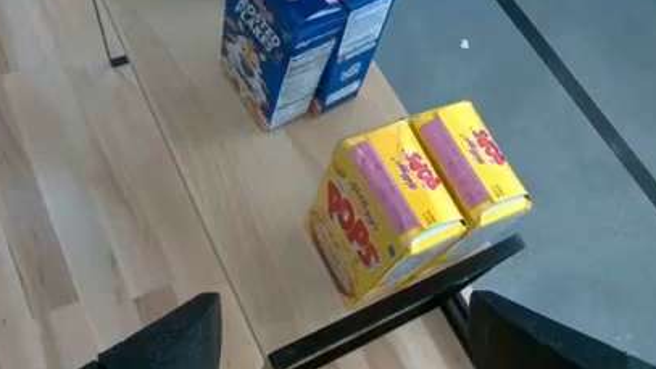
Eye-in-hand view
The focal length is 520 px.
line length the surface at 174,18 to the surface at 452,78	1522 millimeters
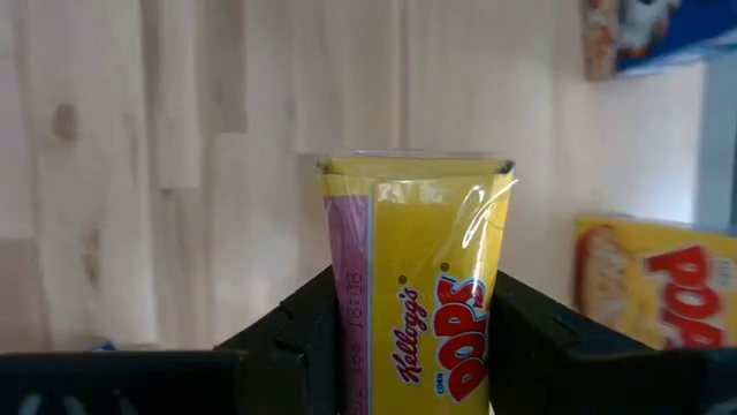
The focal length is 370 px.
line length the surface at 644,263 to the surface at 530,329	160 millimeters
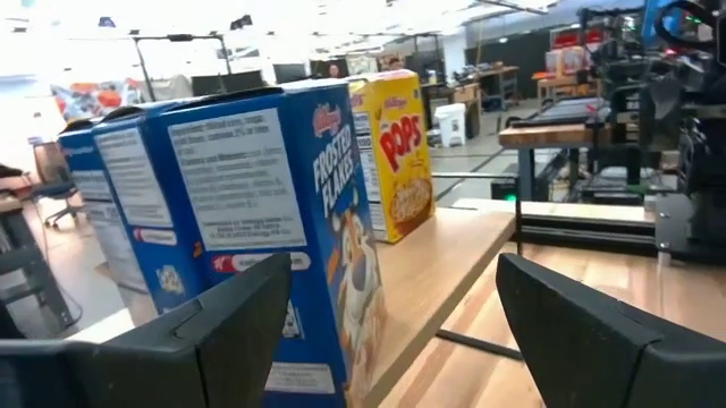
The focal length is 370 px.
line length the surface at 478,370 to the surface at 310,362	261 millimeters
